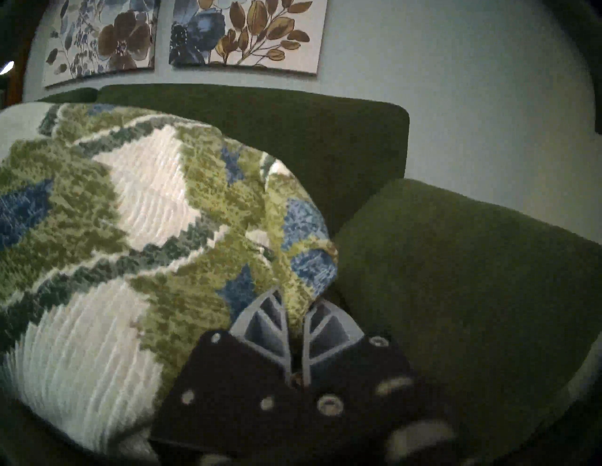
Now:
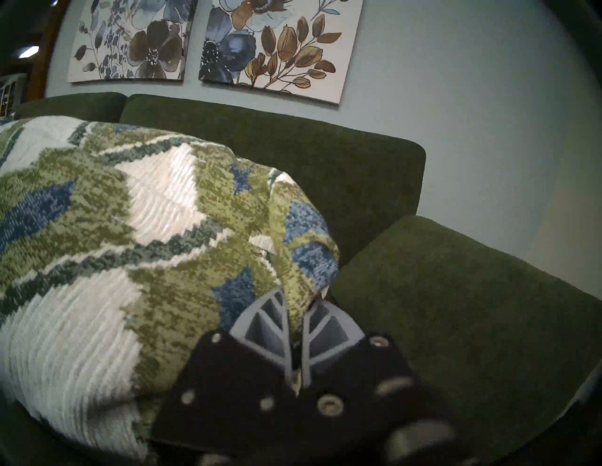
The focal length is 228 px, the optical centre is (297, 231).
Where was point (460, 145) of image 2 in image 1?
[445, 108]
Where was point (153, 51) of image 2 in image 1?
[121, 42]
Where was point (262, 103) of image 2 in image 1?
[236, 80]
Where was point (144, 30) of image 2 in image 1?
[111, 24]
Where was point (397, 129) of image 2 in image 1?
[380, 95]
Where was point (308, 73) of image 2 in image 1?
[281, 45]
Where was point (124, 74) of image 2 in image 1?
[95, 70]
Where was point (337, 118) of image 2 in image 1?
[315, 87]
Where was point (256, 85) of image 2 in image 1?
[228, 62]
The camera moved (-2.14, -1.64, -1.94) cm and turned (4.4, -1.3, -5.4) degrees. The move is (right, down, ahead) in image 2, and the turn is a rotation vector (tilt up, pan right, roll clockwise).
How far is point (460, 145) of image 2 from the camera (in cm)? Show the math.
Match in image 1: (445, 108)
Lens distortion: too large to triangulate
Depth ≈ 90.6 cm
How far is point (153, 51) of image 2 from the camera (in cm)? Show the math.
Match in image 1: (121, 42)
Lens distortion: too large to triangulate
Depth ≈ 85.7 cm
